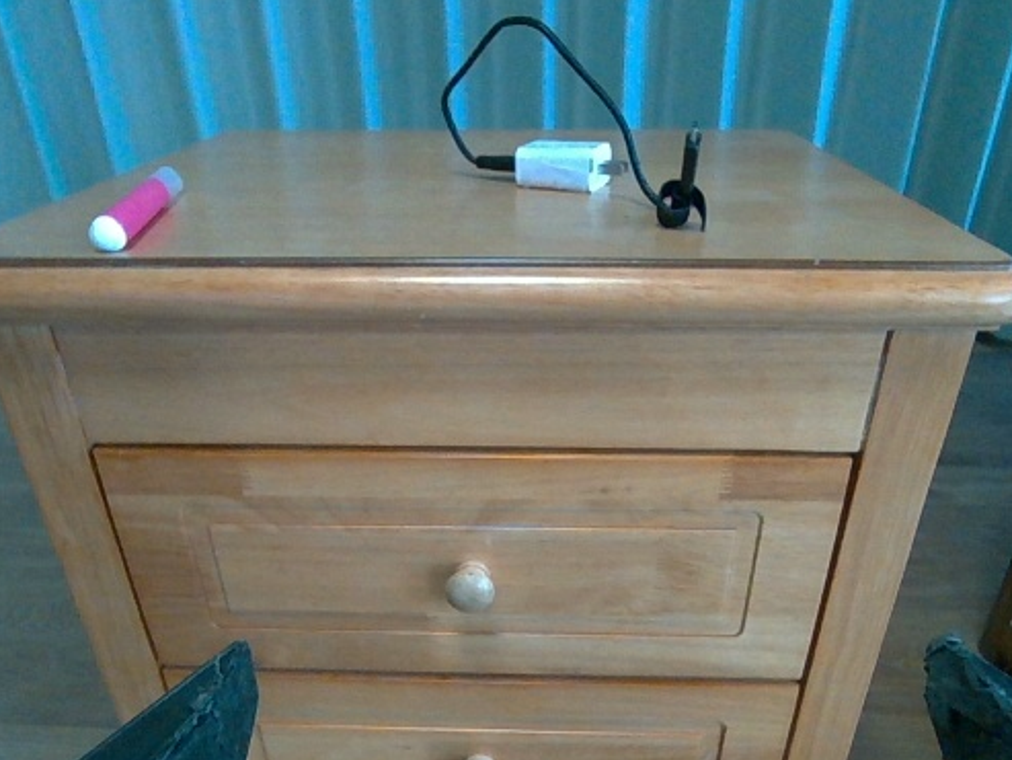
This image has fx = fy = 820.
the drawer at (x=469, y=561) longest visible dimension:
36.7 centimetres.
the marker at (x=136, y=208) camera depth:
38.3 centimetres.
